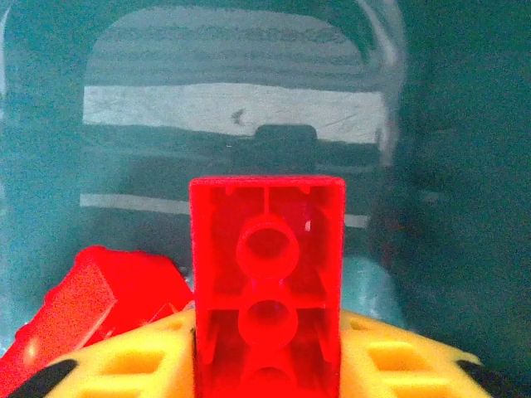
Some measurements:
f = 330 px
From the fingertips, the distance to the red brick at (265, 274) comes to 2.6 cm.
